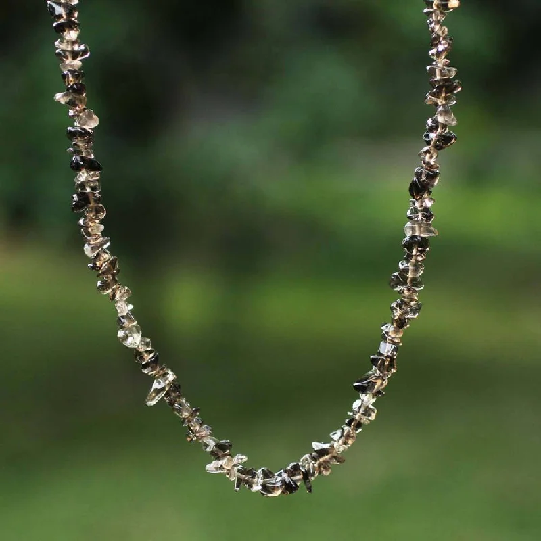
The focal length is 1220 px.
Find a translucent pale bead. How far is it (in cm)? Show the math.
Location: (159, 385)
Edges: (153, 405), (164, 366)
Size in pixels = √((164 − 153)² + (405 − 366)²) = 41 px
Physical size ≈ 1.2 cm
Distance from the camera = focal length × physical size ÷ size in pixels = 1220 × 1.2 ÷ 41 = 35.7 cm
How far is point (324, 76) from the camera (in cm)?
41.6
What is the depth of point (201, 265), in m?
0.443
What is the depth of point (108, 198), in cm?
44.7
